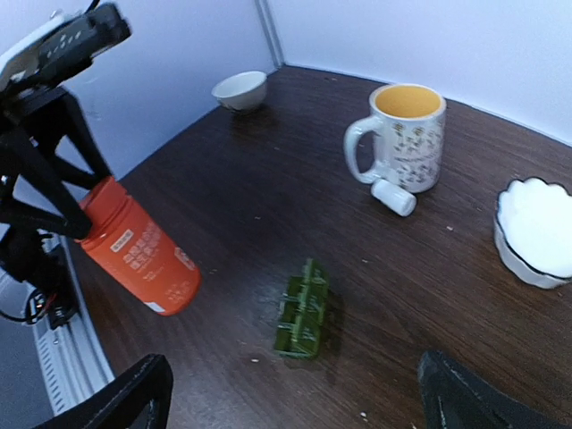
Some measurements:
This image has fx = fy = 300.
> Looking through the wrist camera, on which side of the gripper would you find the cream mug: right or left?
(A) right (B) left
(A) right
> From the camera's view, if a tape measure were pulled out from the gripper to reach the cream mug, which way would it extend, right or left?
(A) left (B) right
(B) right
